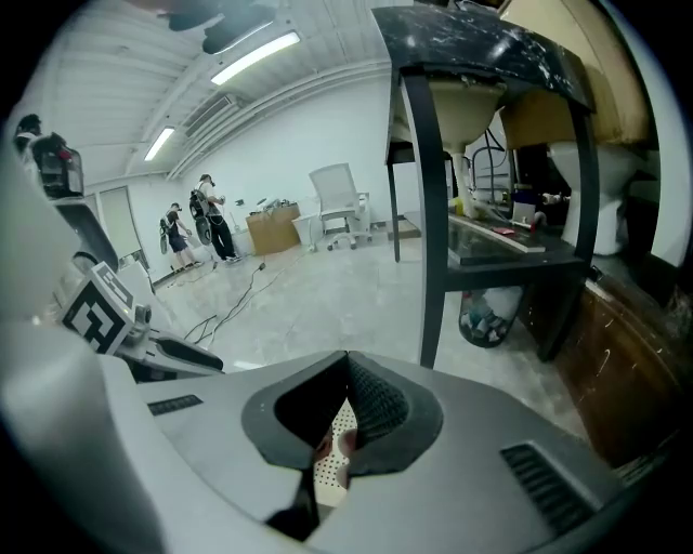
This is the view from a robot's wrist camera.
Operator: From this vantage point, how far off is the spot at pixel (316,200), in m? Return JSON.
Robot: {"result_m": 2.65}
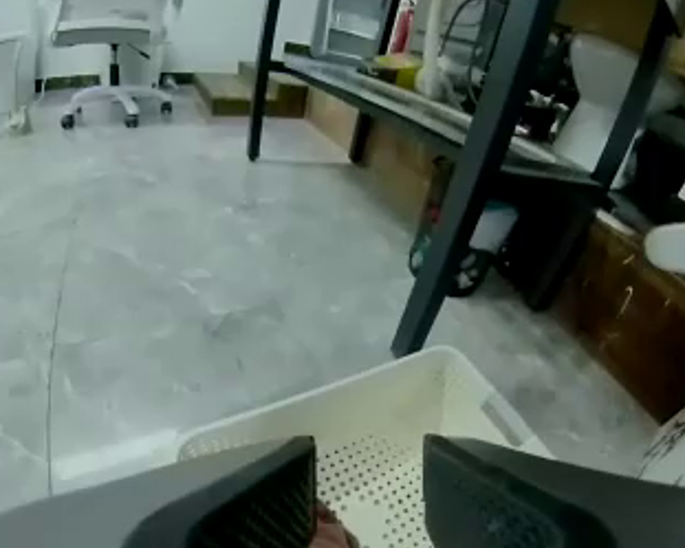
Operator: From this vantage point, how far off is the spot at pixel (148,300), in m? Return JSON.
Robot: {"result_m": 0.57}
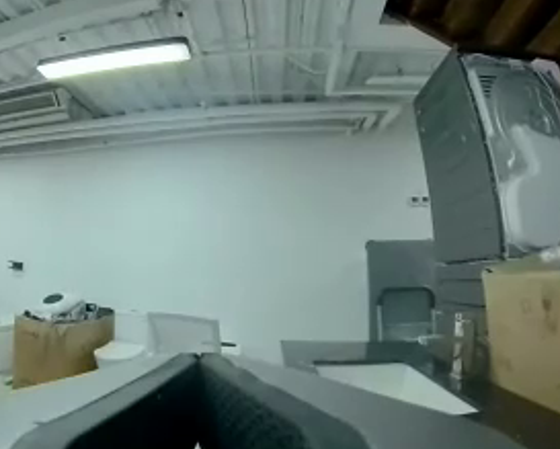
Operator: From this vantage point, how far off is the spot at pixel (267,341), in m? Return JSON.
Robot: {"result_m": 2.81}
